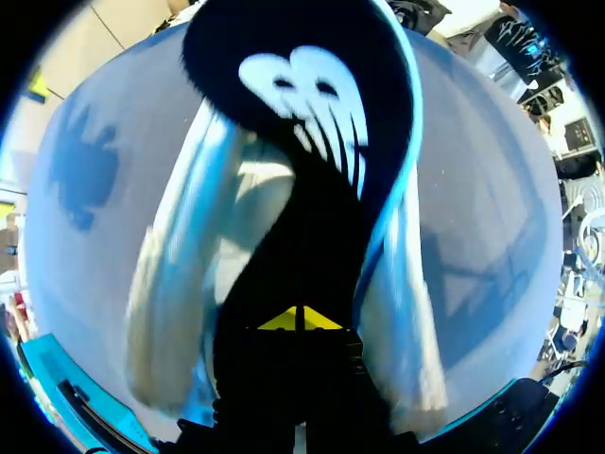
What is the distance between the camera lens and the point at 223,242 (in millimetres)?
142

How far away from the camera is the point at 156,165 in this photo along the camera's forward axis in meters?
0.135

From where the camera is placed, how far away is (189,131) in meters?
0.137

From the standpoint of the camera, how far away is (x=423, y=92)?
147mm

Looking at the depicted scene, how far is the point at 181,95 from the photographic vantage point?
0.138 meters

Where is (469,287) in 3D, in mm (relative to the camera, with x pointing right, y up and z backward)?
(167, -55, -140)

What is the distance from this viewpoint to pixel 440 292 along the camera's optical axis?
0.139 m

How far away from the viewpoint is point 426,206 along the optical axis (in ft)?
0.463

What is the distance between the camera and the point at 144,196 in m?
0.134

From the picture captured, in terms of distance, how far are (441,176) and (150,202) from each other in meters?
0.256

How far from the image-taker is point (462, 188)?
0.144 metres

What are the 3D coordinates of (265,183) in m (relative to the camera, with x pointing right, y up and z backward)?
(-0.027, 0.037, -0.146)

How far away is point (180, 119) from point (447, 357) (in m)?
0.355

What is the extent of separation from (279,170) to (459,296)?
0.201 meters

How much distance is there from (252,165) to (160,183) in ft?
0.272

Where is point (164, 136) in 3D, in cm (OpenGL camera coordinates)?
(-12.4, 8.7, -13.6)

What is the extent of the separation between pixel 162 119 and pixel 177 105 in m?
0.020

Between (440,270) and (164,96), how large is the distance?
0.317 meters
